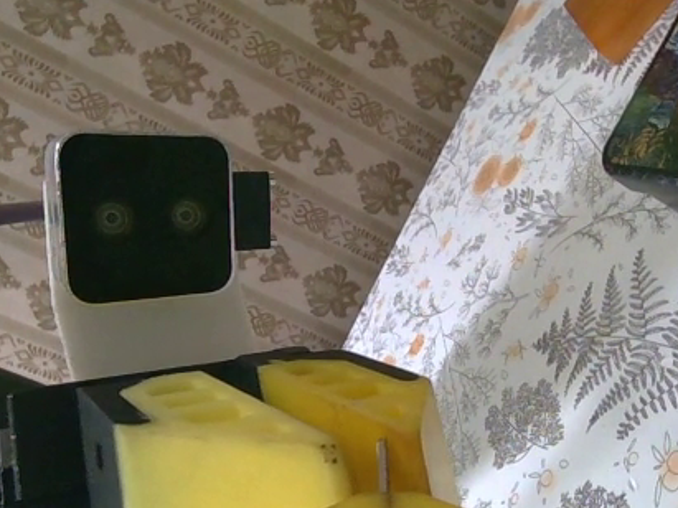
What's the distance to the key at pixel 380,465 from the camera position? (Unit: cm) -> 10 cm.
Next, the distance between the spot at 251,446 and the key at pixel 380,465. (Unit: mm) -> 19 mm.
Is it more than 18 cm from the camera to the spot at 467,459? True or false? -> True.
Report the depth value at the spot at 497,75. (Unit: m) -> 0.66 m.
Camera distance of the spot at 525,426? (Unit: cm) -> 36 cm.
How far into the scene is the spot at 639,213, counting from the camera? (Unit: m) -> 0.35 m.
